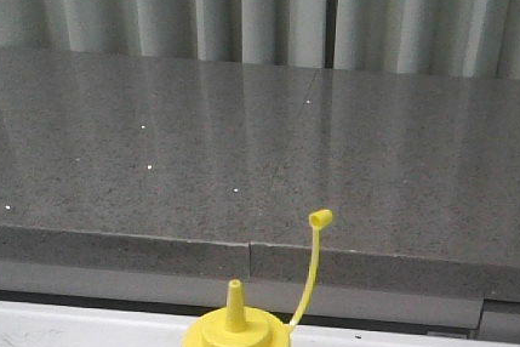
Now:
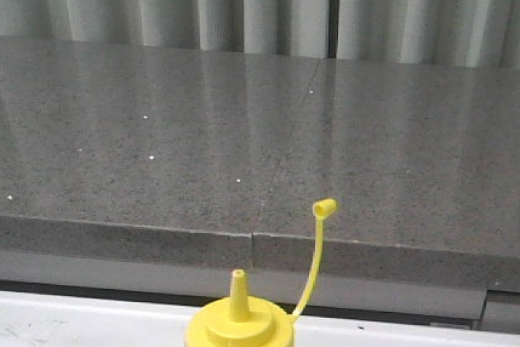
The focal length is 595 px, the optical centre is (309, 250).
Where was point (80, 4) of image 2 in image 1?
[79, 14]
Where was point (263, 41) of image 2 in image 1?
[261, 52]
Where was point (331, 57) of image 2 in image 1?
[328, 67]
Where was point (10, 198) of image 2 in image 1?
[8, 208]
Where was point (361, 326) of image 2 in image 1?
[359, 336]
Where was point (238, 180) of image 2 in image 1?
[235, 189]
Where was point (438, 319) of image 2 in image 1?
[435, 328]
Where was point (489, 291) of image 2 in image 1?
[485, 301]
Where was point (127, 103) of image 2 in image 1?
[126, 113]
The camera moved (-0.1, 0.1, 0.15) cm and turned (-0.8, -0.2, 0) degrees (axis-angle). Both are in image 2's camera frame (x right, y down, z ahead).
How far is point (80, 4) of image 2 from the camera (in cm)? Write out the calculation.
Same point in image 1: (79, 14)
Lens distortion: small
Corrected for the turn = (79, 14) rotated by (0.8, 0.2, 0) degrees = (80, 5)
Shift in y = 5 − 4 = 1 px, too small to triangulate
Depth by eye ≈ 109.4 cm
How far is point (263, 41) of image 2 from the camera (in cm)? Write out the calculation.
Same point in image 1: (261, 52)
Lens distortion: small
Corrected for the turn = (261, 52) rotated by (0.8, 0.2, 0) degrees = (263, 43)
Shift in y = 43 − 41 = 2 px, too small to triangulate
Depth by eye ≈ 110.9 cm
